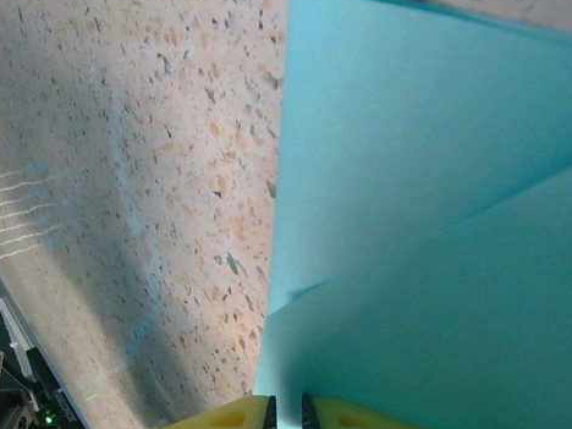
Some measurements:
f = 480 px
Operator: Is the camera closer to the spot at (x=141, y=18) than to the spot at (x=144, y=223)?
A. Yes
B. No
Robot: A. Yes
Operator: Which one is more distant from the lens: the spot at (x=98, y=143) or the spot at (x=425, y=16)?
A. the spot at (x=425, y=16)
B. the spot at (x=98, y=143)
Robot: B. the spot at (x=98, y=143)
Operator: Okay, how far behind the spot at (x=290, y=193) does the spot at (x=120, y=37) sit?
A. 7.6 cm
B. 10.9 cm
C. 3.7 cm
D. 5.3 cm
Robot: C. 3.7 cm
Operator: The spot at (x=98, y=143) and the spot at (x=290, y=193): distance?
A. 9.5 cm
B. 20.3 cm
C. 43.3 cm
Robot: A. 9.5 cm
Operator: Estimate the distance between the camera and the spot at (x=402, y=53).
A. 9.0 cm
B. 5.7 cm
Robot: B. 5.7 cm
